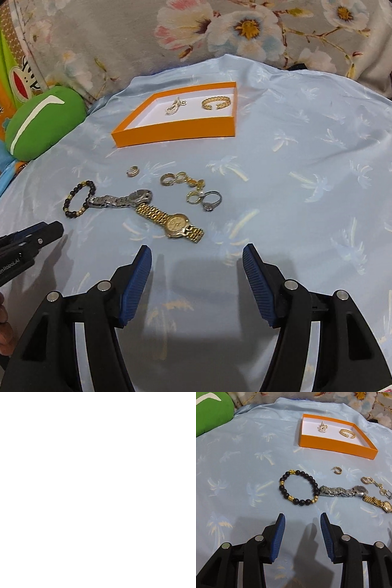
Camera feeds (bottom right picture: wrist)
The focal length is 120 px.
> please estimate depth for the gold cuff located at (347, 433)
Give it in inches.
13.7 inches.
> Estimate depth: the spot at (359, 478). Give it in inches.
7.9 inches.
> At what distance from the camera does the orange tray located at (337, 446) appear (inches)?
9.6 inches.
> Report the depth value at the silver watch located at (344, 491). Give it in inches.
6.6 inches.
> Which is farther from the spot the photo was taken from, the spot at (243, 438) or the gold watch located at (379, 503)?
The spot at (243, 438).
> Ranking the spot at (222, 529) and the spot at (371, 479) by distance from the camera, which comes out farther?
The spot at (371, 479).
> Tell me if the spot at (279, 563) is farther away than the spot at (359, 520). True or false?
False.
